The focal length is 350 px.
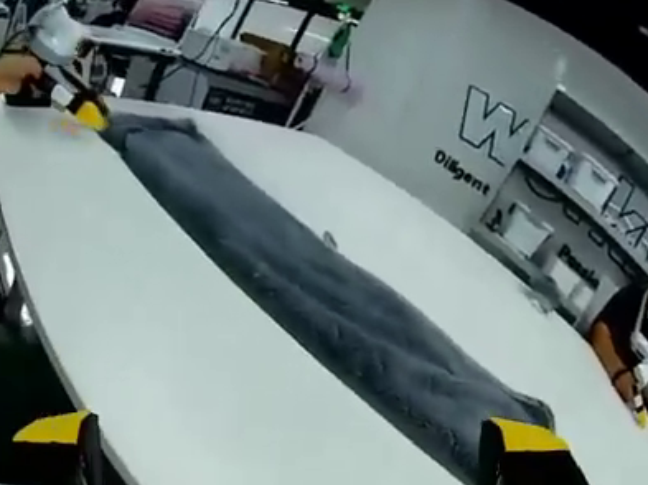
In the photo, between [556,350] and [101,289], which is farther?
[556,350]

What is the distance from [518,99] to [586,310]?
5.722ft

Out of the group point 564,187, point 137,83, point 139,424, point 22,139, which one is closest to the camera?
point 139,424

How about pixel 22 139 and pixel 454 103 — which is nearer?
pixel 22 139

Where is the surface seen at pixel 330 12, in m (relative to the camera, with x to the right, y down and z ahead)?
(0.138, -2.662, 3.379)

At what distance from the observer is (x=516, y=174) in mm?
2229

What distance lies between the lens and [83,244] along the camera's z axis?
0.217 m

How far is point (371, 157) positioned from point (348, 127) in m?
0.318

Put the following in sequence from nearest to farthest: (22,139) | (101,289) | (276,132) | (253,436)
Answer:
(253,436) < (101,289) < (22,139) < (276,132)

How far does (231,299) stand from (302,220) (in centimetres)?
25.7

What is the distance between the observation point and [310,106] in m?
2.807

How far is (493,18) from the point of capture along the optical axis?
2.156 meters

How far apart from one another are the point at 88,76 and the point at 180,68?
0.736 metres

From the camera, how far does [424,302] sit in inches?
18.24

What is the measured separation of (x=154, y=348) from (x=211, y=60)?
2.421 meters

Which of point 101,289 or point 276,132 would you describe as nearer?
point 101,289

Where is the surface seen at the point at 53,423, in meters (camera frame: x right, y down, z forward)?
(-0.079, 0.054, 0.069)

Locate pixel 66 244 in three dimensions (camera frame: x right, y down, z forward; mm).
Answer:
(-192, 0, 209)

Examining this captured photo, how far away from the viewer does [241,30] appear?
155.50 inches

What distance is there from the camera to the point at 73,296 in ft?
0.577

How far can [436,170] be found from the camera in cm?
263.4

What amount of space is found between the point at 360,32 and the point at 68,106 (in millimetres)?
2823

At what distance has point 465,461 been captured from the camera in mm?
207
